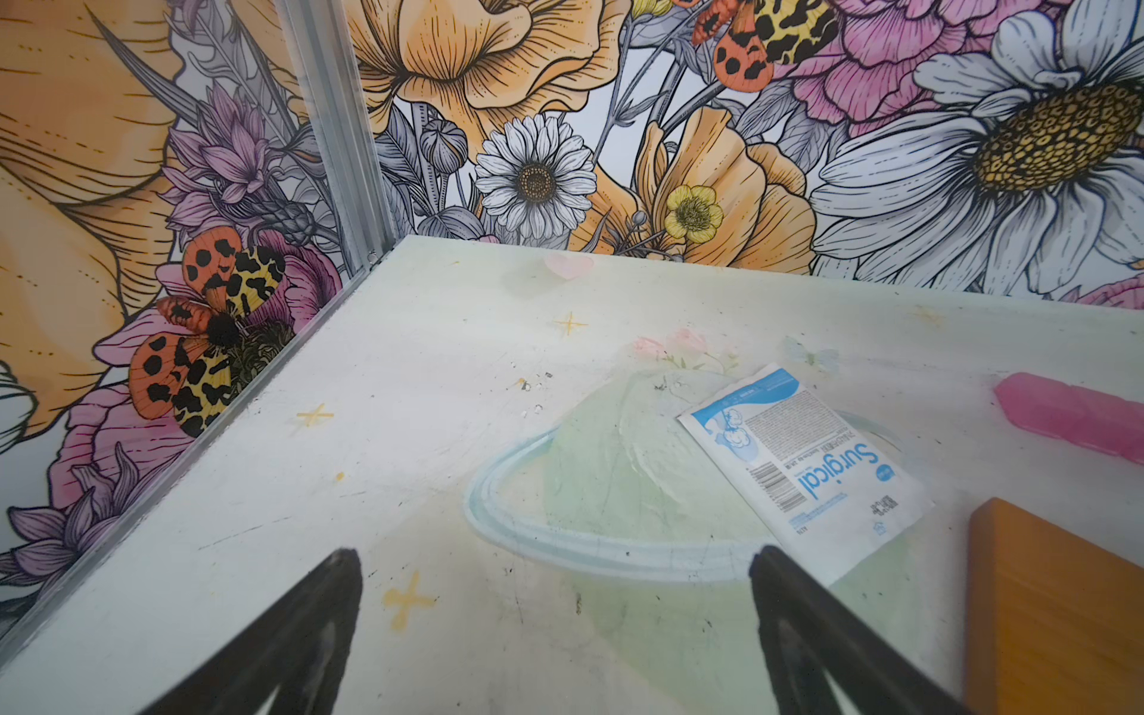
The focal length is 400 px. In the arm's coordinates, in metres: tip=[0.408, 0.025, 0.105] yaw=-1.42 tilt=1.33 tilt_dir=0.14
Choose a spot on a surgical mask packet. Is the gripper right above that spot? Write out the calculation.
Surgical mask packet: pixel (804, 457)
Going straight down, the gripper lands at: (552, 689)
Gap right in the image ≈ 0.150 m
Gap up in the image ≈ 0.103 m
Image right, in the arm's axes = (cos(yaw), sin(yaw)) = (cos(-1.42), sin(-1.42)) = (0.150, -0.989)
Image up, in the arm's axes = (-sin(yaw), cos(yaw)) = (0.989, 0.150)
Move = gap right · image right + gap up · image up = 0.150 · (0.150, -0.989) + 0.103 · (0.989, 0.150) = (0.124, -0.133) m
New position = tip + move = (0.408, 0.025) + (0.124, -0.133) = (0.532, -0.108) m
Length of the move = √(0.124² + (-0.133)²) = 0.182 m
Lined up (within 0.02 m)? 0.182 ≥ 0.02, so no
